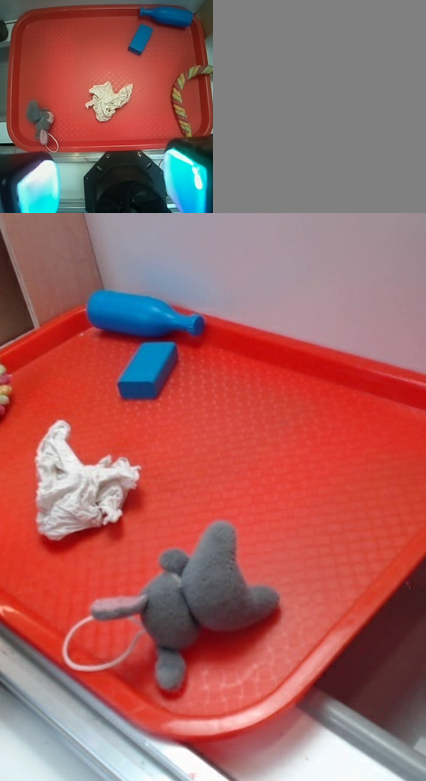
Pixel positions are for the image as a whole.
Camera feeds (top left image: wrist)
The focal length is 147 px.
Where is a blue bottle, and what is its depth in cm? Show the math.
Pixel: (168, 15)
Endpoints: (139, 11), (192, 20)
Span in pixels = √((192 - 139)² + (20 - 11)²) = 54 px
Physical span ≈ 11.2 cm
Distance from the camera = focal length × physical span / span in pixels = 147 × 11.2 / 54 = 30.5 cm
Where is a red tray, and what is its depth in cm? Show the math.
Pixel: (67, 44)
Endpoints: (8, 78), (176, 78)
Span in pixels = 176 - 8 = 168 px
Physical span ≈ 35.0 cm
Distance from the camera = focal length × physical span / span in pixels = 147 × 35.0 / 168 = 30.6 cm
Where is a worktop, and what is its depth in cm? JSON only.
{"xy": [72, 176], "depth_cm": 28.5}
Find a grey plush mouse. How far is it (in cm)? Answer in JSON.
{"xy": [39, 120], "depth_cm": 27.9}
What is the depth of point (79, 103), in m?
0.30
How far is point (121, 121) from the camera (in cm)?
29.7
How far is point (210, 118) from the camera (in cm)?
29.3
